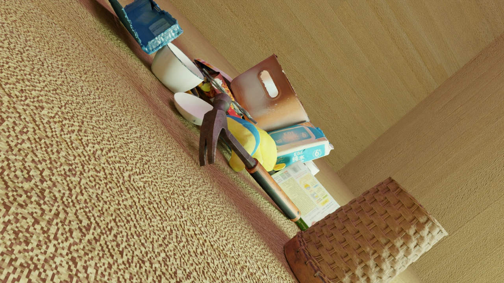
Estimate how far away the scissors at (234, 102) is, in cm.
77.9
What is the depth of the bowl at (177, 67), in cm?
78.2
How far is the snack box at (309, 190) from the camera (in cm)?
84.2
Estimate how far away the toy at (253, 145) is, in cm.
80.5
